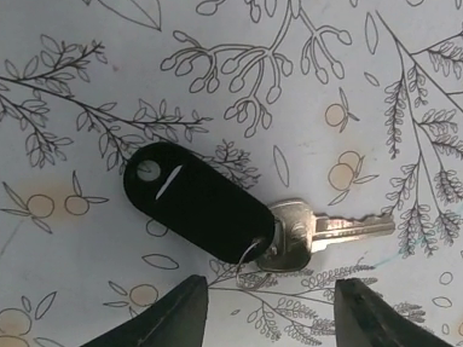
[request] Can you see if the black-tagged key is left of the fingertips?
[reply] yes
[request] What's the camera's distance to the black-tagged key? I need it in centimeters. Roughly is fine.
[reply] 13 centimeters
